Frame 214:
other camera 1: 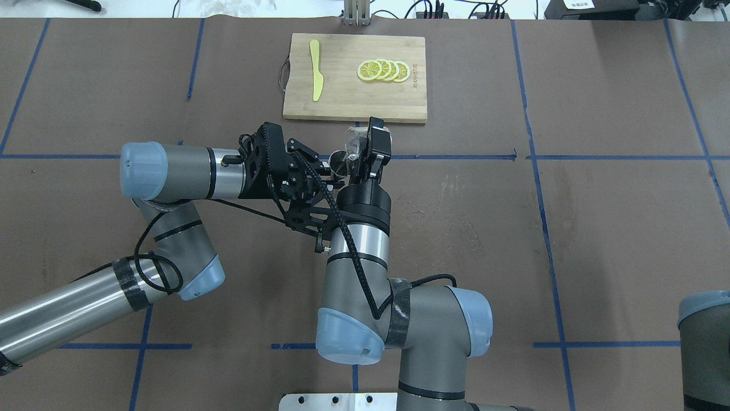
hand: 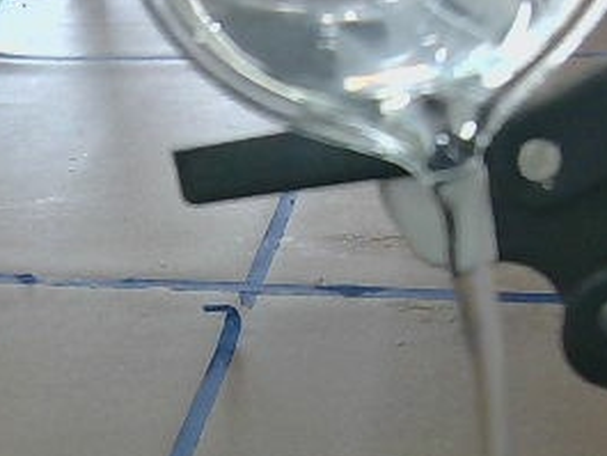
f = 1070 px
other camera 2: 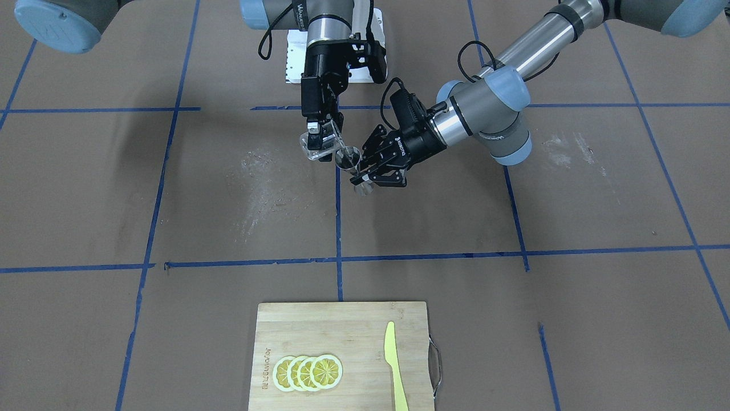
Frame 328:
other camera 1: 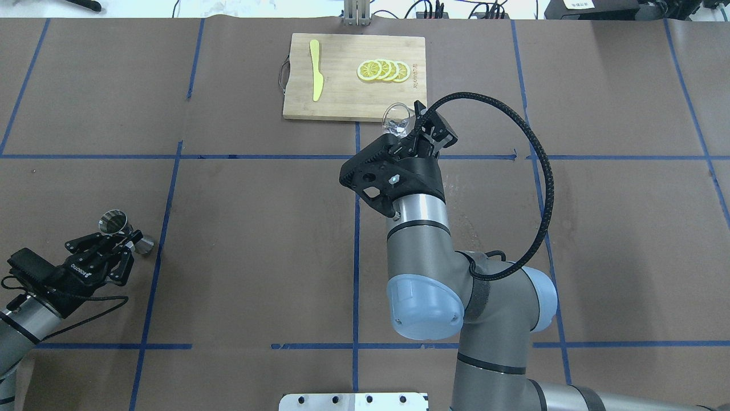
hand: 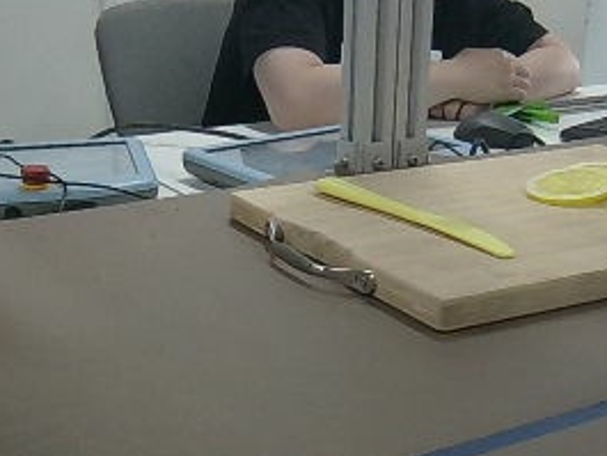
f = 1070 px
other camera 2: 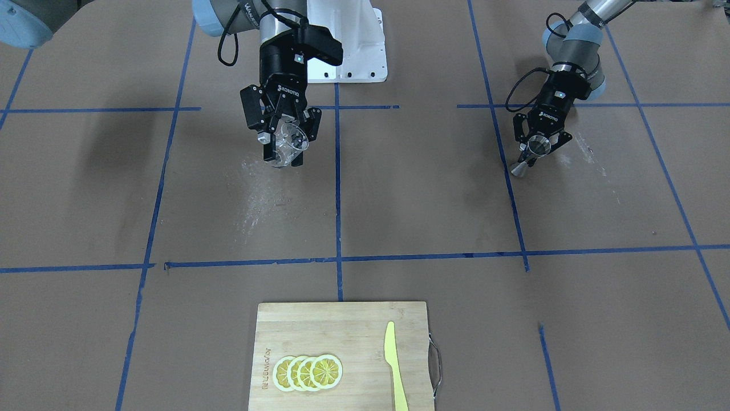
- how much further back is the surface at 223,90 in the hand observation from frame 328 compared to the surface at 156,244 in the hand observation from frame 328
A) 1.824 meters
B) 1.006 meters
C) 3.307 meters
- B
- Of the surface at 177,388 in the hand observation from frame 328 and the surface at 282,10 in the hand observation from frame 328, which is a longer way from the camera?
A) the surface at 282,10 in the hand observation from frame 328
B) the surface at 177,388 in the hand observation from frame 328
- A
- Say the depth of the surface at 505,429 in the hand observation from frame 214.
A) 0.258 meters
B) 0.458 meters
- B
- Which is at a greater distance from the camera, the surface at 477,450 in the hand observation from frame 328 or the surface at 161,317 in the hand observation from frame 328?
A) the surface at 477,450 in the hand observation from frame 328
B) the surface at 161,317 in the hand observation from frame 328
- B
